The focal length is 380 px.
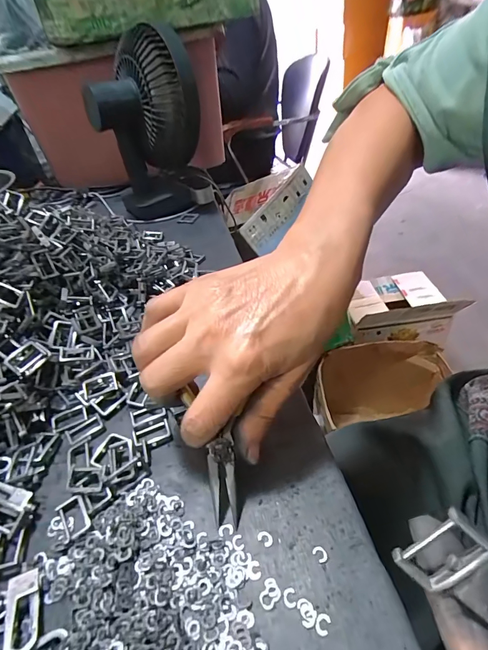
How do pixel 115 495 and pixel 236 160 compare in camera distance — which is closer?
pixel 115 495

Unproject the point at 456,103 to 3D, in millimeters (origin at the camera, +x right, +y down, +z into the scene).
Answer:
(146, -152, 259)

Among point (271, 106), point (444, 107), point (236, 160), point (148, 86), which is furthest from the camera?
point (271, 106)

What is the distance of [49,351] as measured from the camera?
0.965ft

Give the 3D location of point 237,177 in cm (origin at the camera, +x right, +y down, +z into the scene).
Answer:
(-2.6, -57.9, 148.1)

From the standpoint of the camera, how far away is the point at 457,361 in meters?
1.363

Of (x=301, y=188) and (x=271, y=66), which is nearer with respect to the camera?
(x=301, y=188)

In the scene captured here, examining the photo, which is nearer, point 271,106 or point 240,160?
point 240,160

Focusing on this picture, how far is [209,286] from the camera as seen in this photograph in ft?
0.713

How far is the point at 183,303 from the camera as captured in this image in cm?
22.0

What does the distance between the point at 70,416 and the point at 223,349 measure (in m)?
0.163

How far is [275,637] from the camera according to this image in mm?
172

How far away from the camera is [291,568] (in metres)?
0.193

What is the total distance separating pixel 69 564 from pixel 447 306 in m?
1.001

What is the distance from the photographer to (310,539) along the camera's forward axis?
203 millimetres

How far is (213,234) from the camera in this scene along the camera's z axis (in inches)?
19.49

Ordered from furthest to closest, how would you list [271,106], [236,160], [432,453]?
[271,106], [236,160], [432,453]

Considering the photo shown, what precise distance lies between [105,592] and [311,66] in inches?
78.49

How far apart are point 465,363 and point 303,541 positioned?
1.384 metres

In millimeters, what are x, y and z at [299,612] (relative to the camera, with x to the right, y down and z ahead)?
(26, 136, 179)

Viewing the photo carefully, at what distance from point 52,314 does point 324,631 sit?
290 millimetres

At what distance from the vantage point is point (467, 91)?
0.829 ft

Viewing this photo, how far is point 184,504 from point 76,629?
2.90 inches
